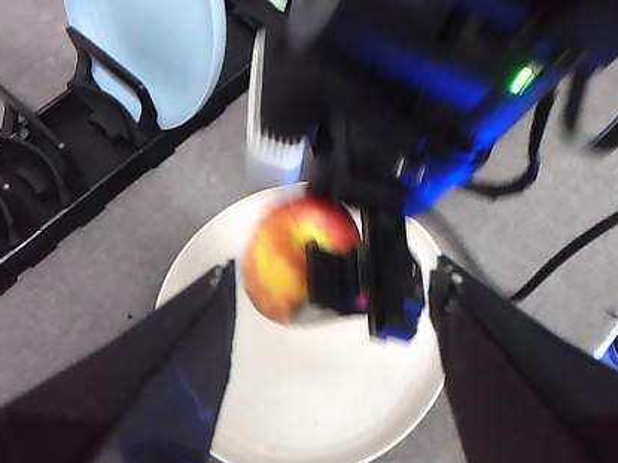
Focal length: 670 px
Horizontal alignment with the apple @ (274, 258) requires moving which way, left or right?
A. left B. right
A. left

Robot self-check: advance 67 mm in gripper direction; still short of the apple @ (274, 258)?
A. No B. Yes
B. Yes

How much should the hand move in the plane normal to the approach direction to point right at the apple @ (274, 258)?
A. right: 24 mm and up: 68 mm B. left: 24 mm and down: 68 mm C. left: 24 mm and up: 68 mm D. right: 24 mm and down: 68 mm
B. left: 24 mm and down: 68 mm

